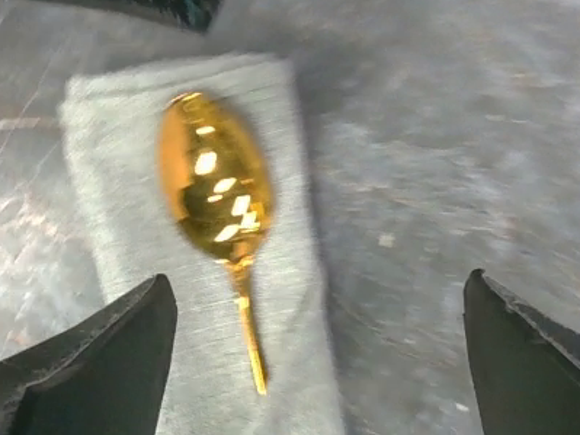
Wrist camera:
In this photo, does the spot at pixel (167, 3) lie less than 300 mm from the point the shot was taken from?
yes

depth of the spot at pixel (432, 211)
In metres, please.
Its depth is about 0.273 m.

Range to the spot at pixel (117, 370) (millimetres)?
The depth is 110 mm.

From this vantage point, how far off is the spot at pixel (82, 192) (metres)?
Looks like 0.244 m.

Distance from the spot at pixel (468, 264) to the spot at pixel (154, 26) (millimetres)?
Around 170 mm.

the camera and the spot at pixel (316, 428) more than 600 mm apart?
no

